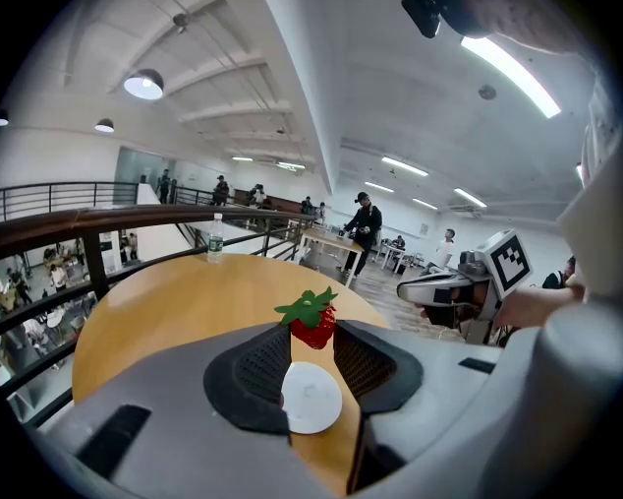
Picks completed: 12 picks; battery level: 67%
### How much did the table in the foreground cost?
The photo can't tell us what the table cost.

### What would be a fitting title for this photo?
Gripper at Work Above a Busy Hall

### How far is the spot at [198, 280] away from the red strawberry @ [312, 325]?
about 0.5 m

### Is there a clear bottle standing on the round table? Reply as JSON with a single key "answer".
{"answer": "yes"}

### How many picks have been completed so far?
So far, 12 picks have been completed.

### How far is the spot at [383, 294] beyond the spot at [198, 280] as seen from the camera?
about 2.4 m

